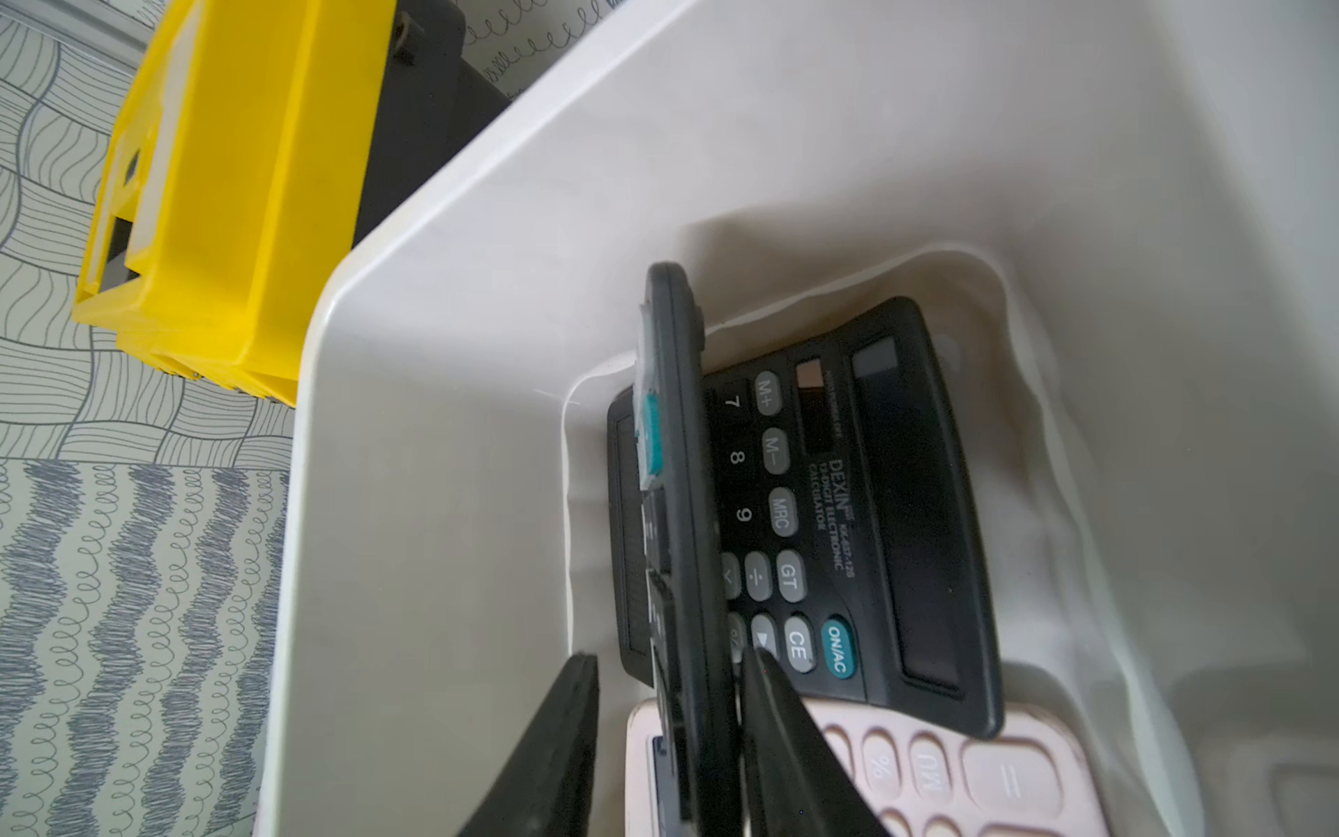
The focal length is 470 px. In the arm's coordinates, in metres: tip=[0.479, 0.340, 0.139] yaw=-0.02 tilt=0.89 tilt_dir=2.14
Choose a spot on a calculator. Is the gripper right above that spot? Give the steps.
Calculator: at (848, 559)
Where the gripper would land: (803, 618)
Gap right in the image ≈ 0.017 m
Gap up in the image ≈ 0.019 m
Image right, in the arm's axes = (cos(yaw), sin(yaw)) = (cos(-0.02), sin(-0.02)) = (1.000, -0.020)
Image up, in the arm's axes = (-sin(yaw), cos(yaw)) = (0.020, 1.000)
Move = gap right × image right + gap up × image up = 0.017 × (1.000, -0.020) + 0.019 × (0.020, 1.000) = (0.017, 0.019) m
Target = tip + move = (0.479, 0.340) + (0.017, 0.019) = (0.496, 0.359) m
Length of the move = √(0.017² + 0.019²) = 0.025 m
Lined up (within 0.02 m)? 0.025 ≥ 0.02, so no
